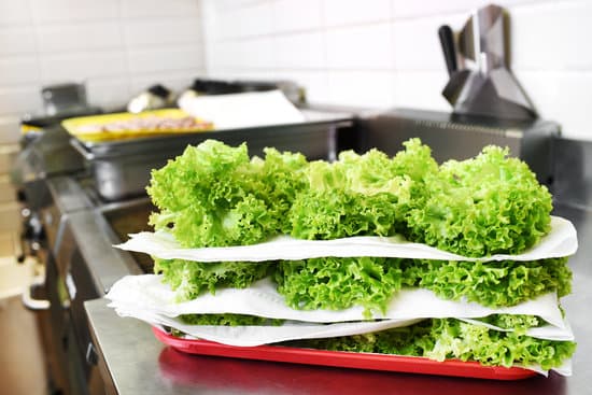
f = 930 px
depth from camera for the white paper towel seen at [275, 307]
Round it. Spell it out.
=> eighty-six centimetres
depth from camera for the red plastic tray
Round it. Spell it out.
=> eighty-five centimetres
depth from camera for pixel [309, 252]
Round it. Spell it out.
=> eighty-two centimetres
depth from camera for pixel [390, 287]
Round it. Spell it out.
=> eighty-two centimetres
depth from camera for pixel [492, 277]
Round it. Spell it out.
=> seventy-eight centimetres
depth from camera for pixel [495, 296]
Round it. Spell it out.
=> seventy-nine centimetres
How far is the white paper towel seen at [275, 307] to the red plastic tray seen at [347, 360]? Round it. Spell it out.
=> eight centimetres
